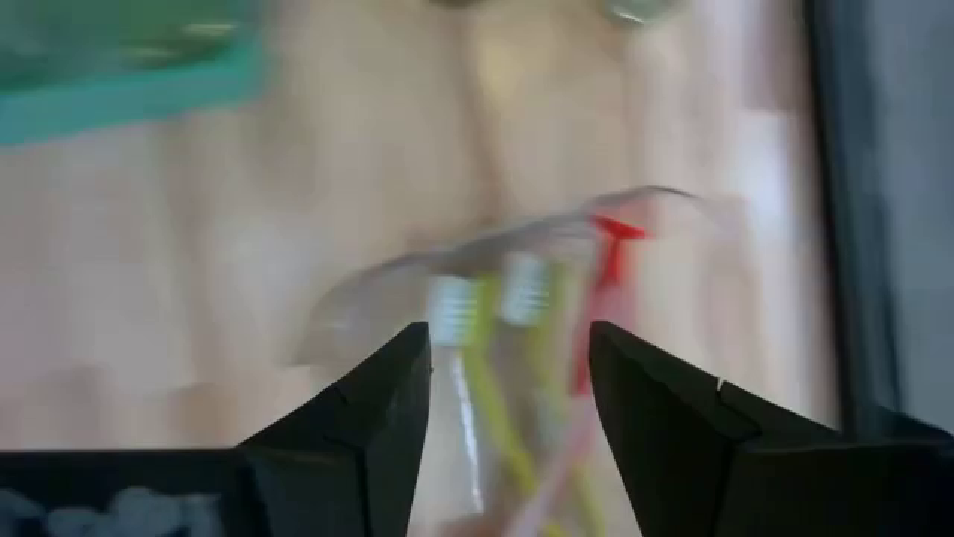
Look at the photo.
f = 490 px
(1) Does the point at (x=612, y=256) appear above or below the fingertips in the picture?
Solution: above
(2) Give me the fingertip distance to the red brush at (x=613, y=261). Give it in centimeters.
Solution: 21.1
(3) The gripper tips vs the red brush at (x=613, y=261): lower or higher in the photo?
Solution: lower
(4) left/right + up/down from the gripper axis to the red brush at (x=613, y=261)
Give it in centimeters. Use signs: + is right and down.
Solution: (7.5, 4.7)
